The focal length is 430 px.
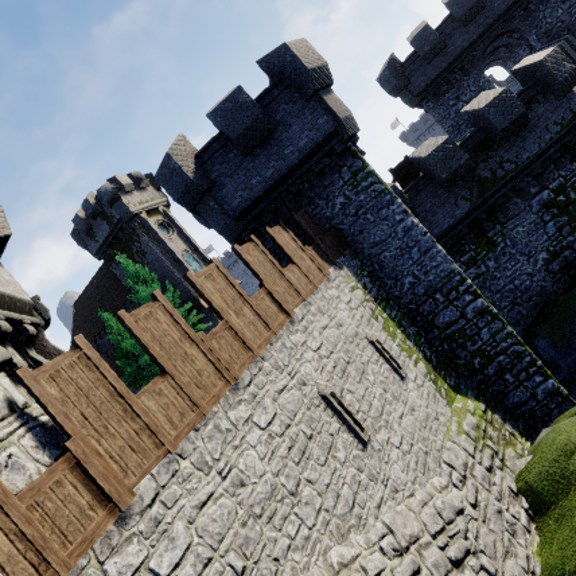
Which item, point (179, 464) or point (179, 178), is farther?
point (179, 178)

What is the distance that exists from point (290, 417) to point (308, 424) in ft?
1.67

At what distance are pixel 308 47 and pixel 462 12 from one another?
17.3 metres

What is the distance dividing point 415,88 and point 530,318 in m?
17.1

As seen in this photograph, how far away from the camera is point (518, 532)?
35.9 feet

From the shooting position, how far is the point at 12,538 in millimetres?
4135

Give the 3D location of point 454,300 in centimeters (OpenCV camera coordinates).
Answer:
(569, 49, 1573)

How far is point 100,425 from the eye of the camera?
550 cm

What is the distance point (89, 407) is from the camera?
218 inches

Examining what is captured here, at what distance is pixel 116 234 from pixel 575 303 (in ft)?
114

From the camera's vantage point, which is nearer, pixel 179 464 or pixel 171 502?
pixel 171 502

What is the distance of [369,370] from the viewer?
11.5 meters

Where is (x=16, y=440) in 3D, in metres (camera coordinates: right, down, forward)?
(-3.25, 1.83, 4.76)

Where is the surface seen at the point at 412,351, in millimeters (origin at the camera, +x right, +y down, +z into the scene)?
(3874, 2061, 14116)

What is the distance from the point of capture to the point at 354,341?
11.9 metres

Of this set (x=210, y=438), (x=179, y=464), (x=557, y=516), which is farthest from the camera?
(x=557, y=516)

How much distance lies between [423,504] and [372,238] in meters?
8.83

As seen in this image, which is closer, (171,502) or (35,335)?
(171,502)

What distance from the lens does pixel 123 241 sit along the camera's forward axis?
39.4m

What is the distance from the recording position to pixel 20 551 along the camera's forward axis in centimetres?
413

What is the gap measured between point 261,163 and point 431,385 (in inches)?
357

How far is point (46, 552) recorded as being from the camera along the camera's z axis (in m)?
4.24

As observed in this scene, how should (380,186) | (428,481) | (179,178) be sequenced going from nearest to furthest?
1. (428,481)
2. (179,178)
3. (380,186)
